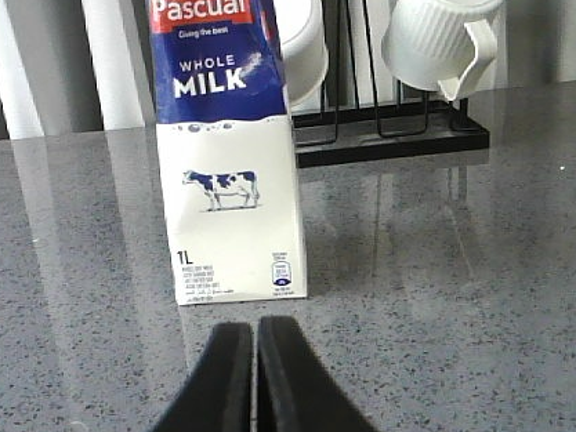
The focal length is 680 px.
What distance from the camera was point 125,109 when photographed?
74.6 cm

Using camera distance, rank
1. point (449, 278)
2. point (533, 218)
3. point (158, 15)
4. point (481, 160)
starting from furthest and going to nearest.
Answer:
point (481, 160) → point (533, 218) → point (449, 278) → point (158, 15)

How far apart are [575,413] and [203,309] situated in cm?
19.3

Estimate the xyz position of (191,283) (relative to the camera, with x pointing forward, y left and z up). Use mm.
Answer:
(375, 54, -37)

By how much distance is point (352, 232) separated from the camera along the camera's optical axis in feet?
1.50

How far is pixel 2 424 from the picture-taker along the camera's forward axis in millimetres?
306

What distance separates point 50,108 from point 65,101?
19 millimetres

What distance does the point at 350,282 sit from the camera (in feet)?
1.30

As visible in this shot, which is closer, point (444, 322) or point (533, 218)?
point (444, 322)

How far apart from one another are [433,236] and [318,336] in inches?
5.15

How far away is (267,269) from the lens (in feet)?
1.22

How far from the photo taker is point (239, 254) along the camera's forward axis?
36.7 centimetres

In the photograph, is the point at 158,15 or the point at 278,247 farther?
the point at 278,247

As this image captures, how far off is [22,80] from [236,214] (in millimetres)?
473

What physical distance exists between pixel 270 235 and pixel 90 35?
0.45 metres

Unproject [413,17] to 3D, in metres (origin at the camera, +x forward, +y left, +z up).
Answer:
(0.527, -0.098, 0.155)

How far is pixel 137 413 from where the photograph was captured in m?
0.30

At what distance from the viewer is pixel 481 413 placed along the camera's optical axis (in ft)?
0.95

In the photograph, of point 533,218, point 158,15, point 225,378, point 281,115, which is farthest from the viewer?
point 533,218

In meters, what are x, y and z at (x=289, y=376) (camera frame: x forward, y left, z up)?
(0.091, 0.000, -0.021)

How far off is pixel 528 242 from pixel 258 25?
0.716 feet

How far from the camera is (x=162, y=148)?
338 millimetres

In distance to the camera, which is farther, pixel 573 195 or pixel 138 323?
pixel 573 195
